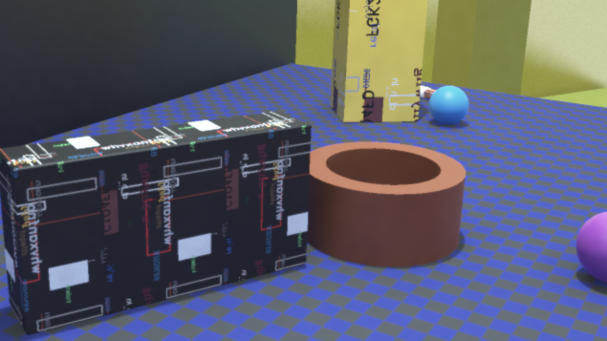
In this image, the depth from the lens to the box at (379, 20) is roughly 0.766 metres.
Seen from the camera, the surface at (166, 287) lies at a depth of 0.428 metres.
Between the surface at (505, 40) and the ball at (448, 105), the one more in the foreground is the ball at (448, 105).
